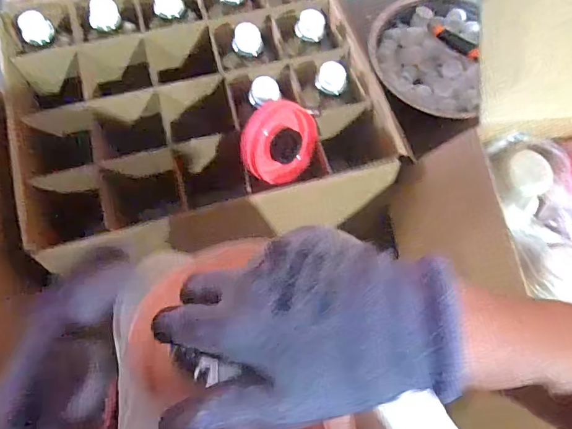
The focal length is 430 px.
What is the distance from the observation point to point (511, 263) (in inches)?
23.41

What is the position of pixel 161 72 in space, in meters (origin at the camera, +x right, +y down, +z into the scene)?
(-0.255, -0.289, 0.882)

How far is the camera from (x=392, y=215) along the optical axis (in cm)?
78.2

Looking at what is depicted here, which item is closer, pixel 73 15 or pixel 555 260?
pixel 555 260

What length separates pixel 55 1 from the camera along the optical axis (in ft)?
2.716

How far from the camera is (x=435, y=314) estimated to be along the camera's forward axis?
0.570ft

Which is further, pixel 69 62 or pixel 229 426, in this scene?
pixel 69 62

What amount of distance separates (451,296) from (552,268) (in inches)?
19.67

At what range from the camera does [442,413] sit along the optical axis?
1.471ft

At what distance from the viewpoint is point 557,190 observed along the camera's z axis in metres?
0.668

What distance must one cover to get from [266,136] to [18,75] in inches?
19.34

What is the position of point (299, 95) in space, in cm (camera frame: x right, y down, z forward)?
(2.6, -21.9, 79.4)

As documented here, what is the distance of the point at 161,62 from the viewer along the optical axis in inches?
33.84

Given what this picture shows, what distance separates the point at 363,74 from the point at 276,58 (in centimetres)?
17.1

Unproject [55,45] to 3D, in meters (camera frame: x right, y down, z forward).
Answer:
(-0.438, -0.320, 0.819)

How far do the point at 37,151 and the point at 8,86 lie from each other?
0.392 ft

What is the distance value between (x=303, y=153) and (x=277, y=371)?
576mm

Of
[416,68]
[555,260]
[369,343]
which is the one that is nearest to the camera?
[369,343]

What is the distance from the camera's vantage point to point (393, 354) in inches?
6.80

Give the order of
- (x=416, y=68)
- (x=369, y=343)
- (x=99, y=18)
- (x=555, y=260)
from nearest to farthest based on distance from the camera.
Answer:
(x=369, y=343)
(x=555, y=260)
(x=99, y=18)
(x=416, y=68)

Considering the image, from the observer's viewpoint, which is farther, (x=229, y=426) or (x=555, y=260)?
(x=555, y=260)

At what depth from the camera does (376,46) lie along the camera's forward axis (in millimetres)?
1031

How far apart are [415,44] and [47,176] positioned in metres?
0.840
